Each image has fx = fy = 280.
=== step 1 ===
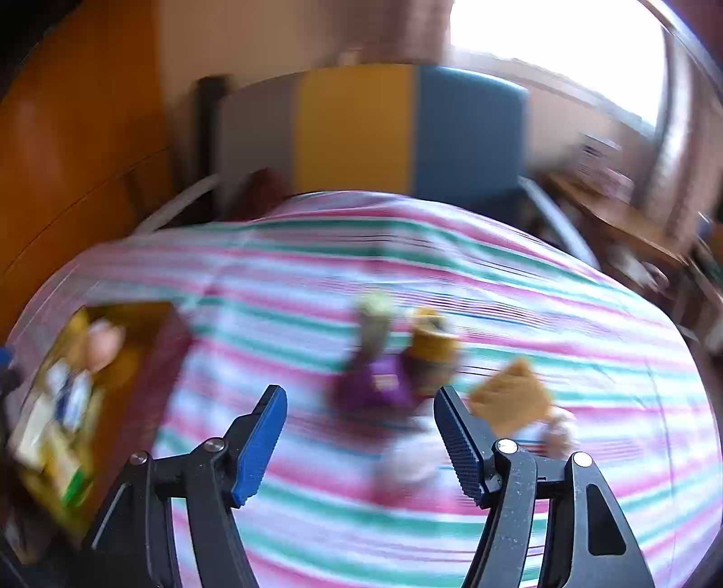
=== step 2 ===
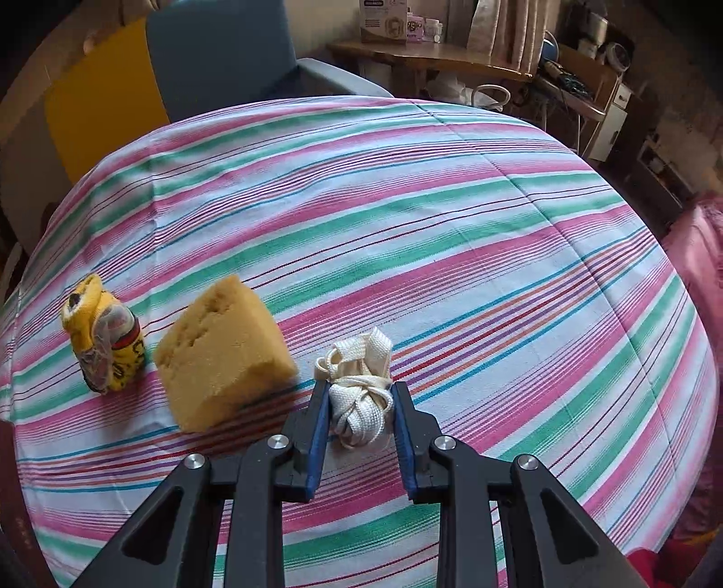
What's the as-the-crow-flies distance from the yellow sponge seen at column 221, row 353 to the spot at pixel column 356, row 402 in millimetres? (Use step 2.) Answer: I'd say 63mm.
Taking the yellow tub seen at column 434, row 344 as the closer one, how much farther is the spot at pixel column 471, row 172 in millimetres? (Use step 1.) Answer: Around 507mm deeper.
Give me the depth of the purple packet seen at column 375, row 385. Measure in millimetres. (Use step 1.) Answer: Maybe 217mm.
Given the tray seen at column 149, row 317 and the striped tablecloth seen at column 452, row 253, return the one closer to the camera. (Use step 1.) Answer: That would be the tray.
